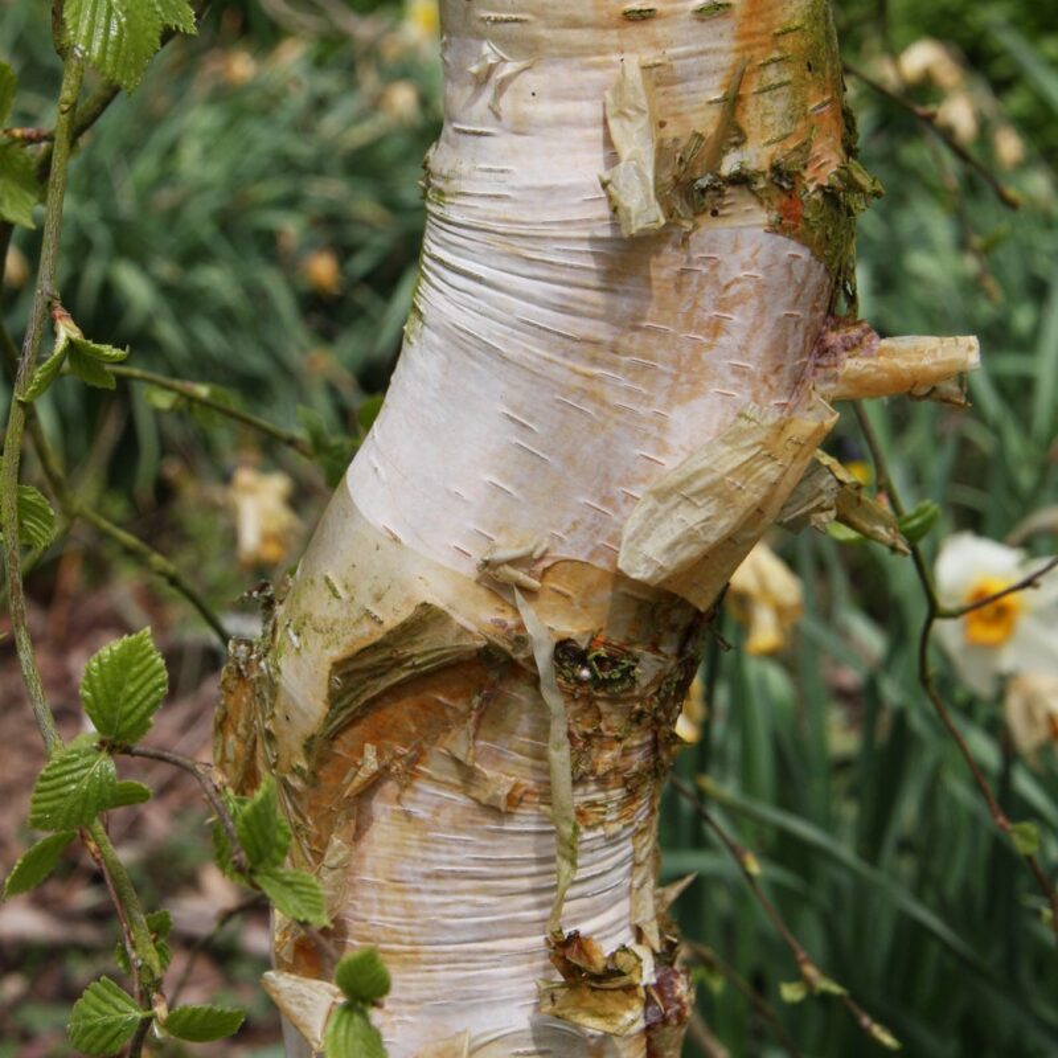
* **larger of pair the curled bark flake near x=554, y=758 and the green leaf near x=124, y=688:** the curled bark flake
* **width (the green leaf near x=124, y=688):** 2 cm
